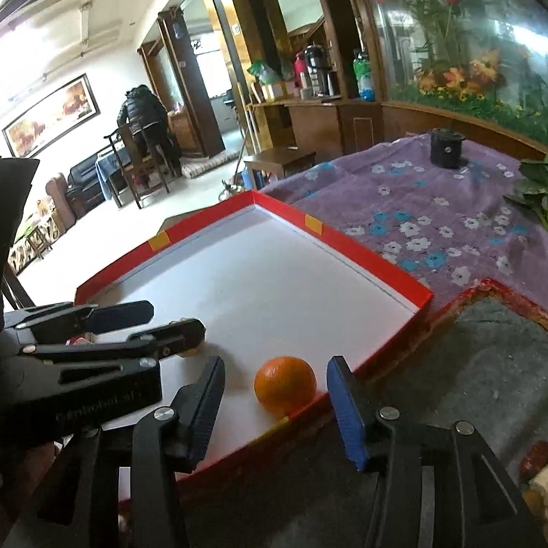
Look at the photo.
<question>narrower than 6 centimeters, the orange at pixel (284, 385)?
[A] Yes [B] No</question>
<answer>A</answer>
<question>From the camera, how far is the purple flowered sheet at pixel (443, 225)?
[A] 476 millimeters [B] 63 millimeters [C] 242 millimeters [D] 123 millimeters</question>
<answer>C</answer>
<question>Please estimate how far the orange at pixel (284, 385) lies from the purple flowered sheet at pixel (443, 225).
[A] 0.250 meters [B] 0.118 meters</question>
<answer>A</answer>
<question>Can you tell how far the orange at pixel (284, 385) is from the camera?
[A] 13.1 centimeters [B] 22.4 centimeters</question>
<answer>A</answer>
